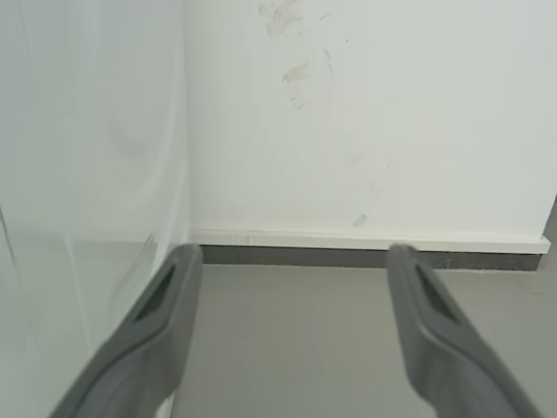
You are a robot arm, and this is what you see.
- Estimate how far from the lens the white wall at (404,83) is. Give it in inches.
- 31.7 inches
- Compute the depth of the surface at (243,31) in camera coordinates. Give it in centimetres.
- 76.9 centimetres
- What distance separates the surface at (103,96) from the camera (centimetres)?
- 32.1 centimetres
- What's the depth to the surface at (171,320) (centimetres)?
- 8.8 centimetres
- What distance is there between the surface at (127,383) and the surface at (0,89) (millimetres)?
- 162 millimetres
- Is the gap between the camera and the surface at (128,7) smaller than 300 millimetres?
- no
